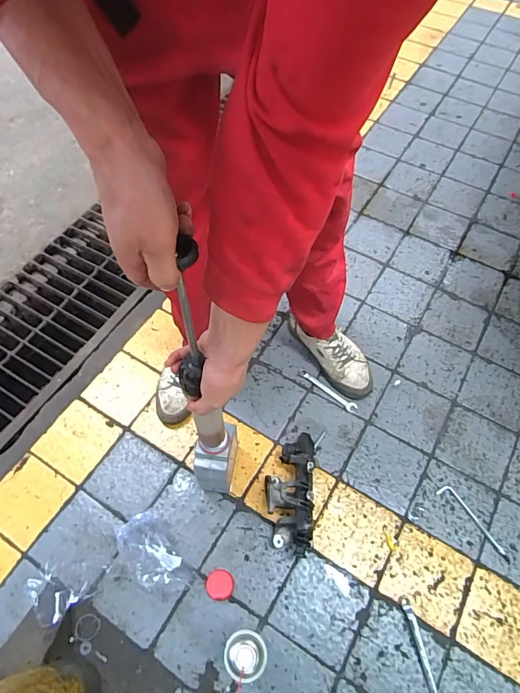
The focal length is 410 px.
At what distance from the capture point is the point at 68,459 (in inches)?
35.61

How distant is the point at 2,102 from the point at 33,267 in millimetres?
859

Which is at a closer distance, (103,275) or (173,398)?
(173,398)

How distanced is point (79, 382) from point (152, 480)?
32.2cm

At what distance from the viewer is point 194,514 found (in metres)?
0.844

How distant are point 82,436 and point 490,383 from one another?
98.4 centimetres

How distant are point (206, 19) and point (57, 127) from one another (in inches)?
52.68

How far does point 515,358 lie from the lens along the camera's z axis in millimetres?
1063

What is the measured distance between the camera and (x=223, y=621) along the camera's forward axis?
74.6cm

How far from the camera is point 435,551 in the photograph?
2.679ft

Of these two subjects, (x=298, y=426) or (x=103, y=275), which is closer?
(x=298, y=426)

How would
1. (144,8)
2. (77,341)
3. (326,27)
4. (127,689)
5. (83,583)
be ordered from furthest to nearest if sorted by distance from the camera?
(77,341) → (83,583) → (127,689) → (144,8) → (326,27)

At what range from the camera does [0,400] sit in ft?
3.368

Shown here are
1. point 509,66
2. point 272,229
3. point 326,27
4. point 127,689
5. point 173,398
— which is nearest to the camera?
point 326,27

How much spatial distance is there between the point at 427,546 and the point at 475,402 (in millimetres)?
369

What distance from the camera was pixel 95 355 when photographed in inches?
41.77

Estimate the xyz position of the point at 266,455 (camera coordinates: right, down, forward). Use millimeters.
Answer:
(14, 245, 913)

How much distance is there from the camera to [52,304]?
3.903 ft

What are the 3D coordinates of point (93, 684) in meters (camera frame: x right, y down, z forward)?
(-0.285, 0.580, 0.682)

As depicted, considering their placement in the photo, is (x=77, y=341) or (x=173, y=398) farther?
(x=77, y=341)

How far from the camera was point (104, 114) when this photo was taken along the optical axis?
0.289 metres

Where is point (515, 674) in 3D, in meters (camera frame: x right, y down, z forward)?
(0.453, 0.584, 0.711)

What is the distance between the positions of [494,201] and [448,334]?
58.5 cm
